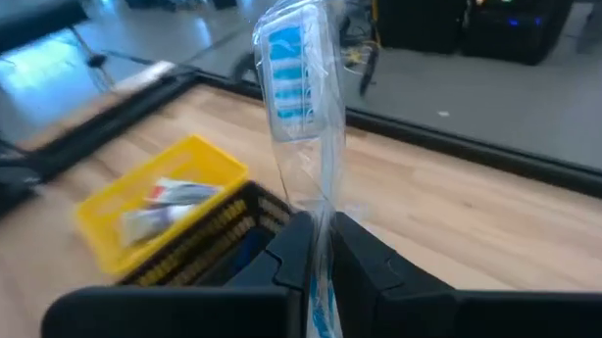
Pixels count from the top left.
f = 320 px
> Locate the wrapped blue toothbrush and estimate the distance from the camera (cm).
295,79, 11 cm
> distance camera the point at 17,11
Round it.
I'd say 65 cm.
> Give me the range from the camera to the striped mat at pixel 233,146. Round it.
This image doesn't seem to have a striped mat in it.
> how far away is the point at 373,31 from the camera in this shot
Round it.
Somewhere near 223 cm.
